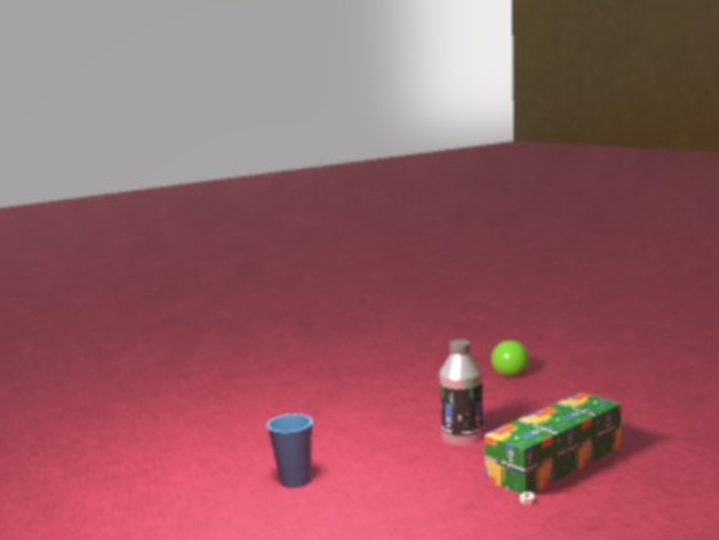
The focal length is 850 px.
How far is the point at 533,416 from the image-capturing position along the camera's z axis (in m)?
1.23

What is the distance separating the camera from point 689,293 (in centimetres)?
206.9

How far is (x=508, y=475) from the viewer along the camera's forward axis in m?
1.16

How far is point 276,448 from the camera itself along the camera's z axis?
3.919 feet

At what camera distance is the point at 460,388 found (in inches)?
51.12

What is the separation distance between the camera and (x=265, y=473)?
1261 mm

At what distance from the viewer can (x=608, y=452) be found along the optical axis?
1255 mm

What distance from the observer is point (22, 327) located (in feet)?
7.29

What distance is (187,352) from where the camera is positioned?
6.218ft

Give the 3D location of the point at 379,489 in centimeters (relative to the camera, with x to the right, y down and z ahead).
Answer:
(2.8, 31.4, 118.9)
